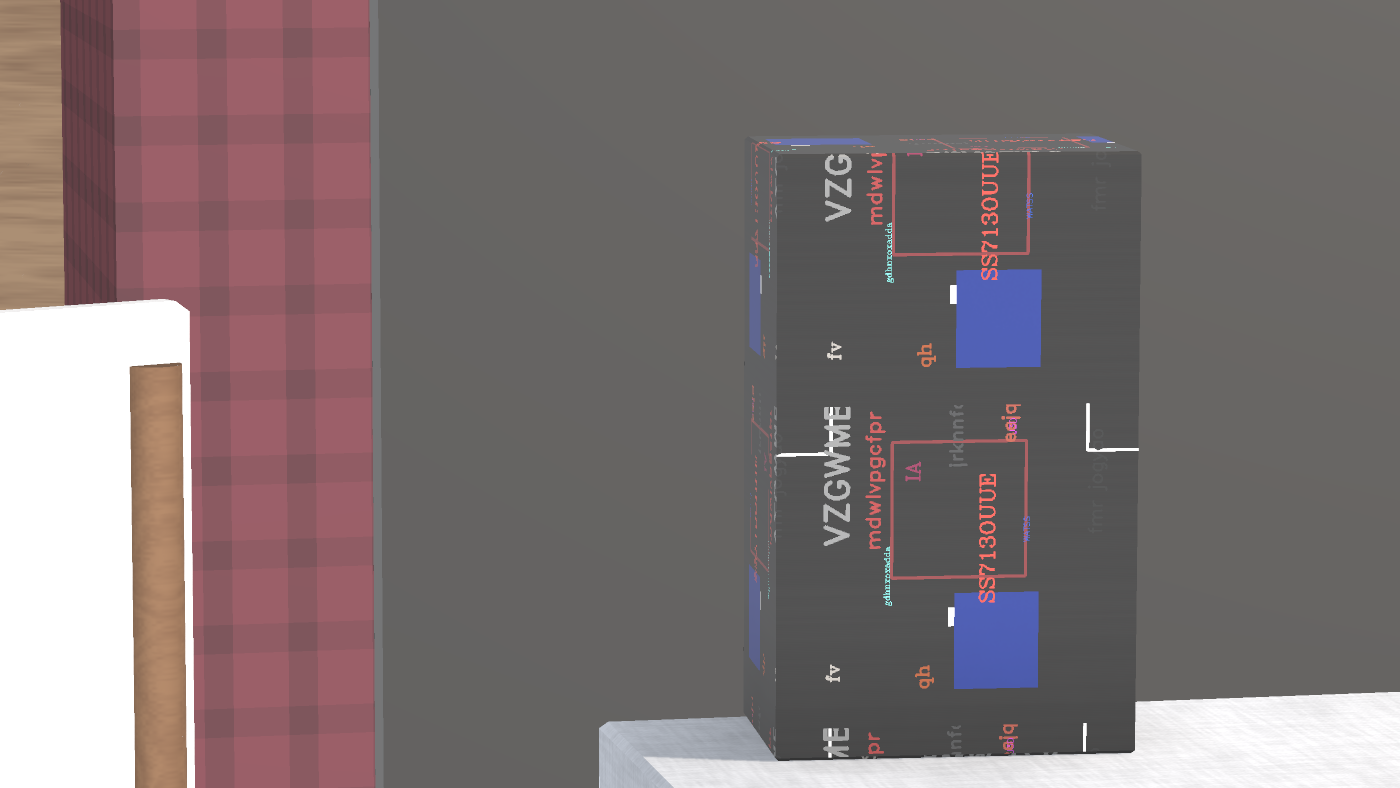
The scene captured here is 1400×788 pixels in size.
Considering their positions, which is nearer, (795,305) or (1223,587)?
(795,305)

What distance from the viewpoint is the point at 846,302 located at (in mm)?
1262

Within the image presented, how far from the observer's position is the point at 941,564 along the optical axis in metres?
1.273

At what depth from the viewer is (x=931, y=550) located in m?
1.273

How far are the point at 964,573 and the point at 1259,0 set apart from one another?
18.44 inches

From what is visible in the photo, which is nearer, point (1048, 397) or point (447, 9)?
point (1048, 397)

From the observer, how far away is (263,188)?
340.4cm

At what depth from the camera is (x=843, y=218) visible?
126.0 centimetres

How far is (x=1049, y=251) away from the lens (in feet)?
4.156

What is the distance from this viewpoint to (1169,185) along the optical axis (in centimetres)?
169.2

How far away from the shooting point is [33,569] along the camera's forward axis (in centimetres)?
245.7

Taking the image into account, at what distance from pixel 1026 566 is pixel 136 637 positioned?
1270 mm

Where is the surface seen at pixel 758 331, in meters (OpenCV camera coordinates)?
(0.015, -0.016, 1.296)

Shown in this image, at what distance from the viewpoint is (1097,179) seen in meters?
1.266

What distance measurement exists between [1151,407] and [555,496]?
205mm

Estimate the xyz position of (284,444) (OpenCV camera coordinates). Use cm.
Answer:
(-28.2, 3.4, 342.8)

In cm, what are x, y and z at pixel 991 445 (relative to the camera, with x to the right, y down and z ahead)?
(7.3, 1.3, 127.1)

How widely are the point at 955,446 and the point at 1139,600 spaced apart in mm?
450

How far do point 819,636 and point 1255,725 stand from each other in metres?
0.129

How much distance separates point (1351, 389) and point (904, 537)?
1.560 feet
